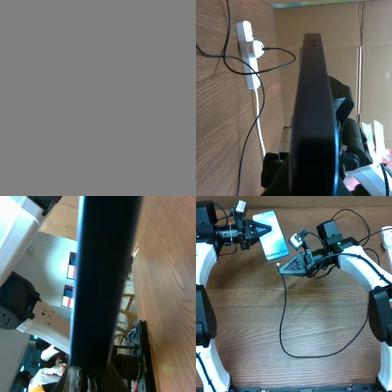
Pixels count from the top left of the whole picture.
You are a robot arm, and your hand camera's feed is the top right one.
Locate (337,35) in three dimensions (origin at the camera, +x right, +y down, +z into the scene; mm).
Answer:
(234, -334, 929)

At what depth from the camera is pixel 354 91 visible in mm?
994

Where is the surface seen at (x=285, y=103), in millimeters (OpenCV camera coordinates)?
(-49, 34, 1066)

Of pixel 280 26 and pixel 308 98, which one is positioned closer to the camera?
pixel 308 98

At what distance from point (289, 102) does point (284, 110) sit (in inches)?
2.35

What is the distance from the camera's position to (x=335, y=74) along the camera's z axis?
0.985 metres

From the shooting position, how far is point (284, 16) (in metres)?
0.940

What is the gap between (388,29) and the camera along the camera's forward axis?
888 mm

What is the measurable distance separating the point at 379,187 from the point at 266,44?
68.2 cm

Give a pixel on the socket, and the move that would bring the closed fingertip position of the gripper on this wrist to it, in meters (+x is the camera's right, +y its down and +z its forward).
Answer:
(247, 60), offset (-0.142, -0.148, 0.447)

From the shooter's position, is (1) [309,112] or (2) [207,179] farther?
(2) [207,179]

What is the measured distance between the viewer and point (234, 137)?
1.610 feet

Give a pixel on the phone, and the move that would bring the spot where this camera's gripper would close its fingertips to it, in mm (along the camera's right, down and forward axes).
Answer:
(313, 103), offset (3, -32, -30)

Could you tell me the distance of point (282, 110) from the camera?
1049mm

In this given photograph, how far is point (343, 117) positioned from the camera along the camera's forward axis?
26.1cm

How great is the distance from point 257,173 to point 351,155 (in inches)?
17.92

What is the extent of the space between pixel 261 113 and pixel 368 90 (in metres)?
0.623

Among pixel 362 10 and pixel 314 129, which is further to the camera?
pixel 362 10

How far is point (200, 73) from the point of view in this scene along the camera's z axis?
366 mm
